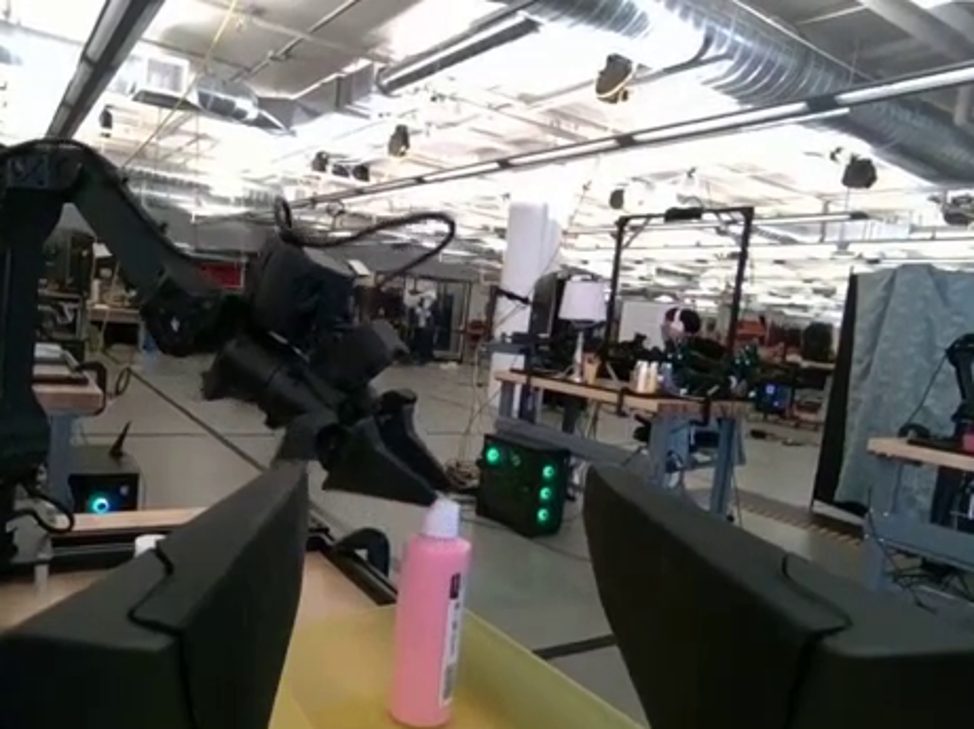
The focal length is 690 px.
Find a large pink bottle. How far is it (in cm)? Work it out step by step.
Location: (432, 584)
Opposite edges: (398, 609), (461, 616)
Apparent size = √((461 − 398)² + (616 − 609)²) = 63 px
Real size ≈ 4.6 cm
Depth = focal length × real size ÷ apparent size = 690 × 4.6 ÷ 63 = 50.4 cm
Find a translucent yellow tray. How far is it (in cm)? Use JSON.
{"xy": [527, 715], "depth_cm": 48.7}
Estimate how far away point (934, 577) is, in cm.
275.4
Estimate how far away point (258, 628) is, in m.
0.078
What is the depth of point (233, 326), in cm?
56.0
